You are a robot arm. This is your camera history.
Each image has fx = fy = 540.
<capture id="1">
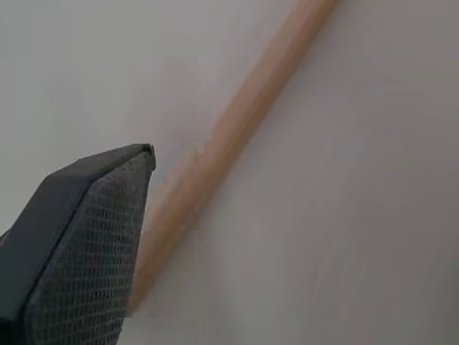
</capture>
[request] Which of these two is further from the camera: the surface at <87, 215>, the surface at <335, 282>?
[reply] surface at <335, 282>
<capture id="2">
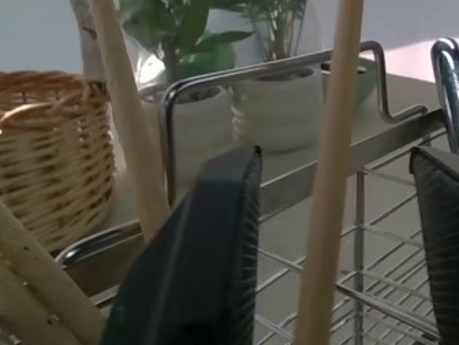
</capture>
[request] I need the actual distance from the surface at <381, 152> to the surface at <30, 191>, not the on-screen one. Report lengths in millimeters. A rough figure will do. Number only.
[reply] 231
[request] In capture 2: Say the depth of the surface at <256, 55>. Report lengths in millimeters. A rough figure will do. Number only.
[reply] 553
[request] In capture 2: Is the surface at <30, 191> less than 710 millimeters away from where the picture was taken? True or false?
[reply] True
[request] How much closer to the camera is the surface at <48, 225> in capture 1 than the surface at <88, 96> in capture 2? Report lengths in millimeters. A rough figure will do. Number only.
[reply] 322
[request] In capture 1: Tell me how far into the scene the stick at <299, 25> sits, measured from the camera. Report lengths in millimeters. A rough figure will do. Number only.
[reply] 119
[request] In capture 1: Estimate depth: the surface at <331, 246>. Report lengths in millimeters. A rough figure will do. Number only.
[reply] 105
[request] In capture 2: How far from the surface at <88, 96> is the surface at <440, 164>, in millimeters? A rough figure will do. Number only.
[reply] 336
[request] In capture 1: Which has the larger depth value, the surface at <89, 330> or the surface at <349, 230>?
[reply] surface at <349, 230>
